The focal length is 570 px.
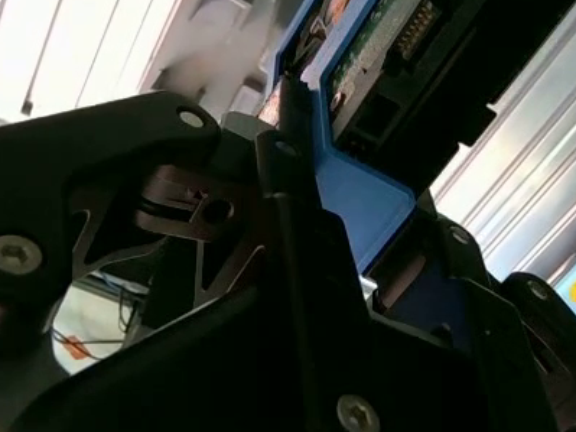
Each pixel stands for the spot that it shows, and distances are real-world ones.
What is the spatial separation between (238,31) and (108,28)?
10.5cm

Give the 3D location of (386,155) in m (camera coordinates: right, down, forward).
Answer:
(0.022, -0.014, 0.129)

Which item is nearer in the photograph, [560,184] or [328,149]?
[328,149]

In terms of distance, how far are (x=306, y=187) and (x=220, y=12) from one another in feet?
1.164

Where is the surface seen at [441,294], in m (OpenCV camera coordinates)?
(0.029, 0.015, 0.109)

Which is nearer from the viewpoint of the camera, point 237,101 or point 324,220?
point 324,220

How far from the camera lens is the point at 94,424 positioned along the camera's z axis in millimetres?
60

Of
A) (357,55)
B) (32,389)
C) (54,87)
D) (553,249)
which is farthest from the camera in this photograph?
(553,249)

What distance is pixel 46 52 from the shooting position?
0.460m

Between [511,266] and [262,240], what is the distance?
0.522 meters

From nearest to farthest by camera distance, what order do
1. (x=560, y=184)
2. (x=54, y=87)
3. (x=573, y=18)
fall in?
(x=573, y=18), (x=54, y=87), (x=560, y=184)

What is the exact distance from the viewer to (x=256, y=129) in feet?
0.418

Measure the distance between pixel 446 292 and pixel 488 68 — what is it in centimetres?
4.8

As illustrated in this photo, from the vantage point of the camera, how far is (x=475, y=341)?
91 millimetres

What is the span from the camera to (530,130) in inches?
19.01

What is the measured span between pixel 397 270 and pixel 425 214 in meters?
0.015

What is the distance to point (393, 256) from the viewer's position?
5.26 inches

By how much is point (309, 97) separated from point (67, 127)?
7.4 centimetres

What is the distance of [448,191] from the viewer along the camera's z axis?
51.9 centimetres

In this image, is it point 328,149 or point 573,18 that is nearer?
point 328,149

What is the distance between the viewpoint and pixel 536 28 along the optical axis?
11.2cm

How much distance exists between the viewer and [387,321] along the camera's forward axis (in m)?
0.092

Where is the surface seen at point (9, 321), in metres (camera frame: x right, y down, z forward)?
(-0.032, 0.012, 0.068)
